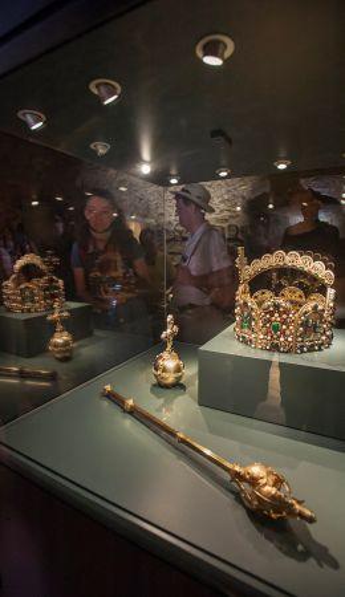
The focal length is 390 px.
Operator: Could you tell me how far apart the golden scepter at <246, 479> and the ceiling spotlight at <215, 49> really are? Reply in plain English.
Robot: Somewhere around 91.6 cm.
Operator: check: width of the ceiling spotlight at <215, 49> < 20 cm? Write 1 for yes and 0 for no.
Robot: 1
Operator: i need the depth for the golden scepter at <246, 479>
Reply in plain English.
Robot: Close to 87.6 cm.
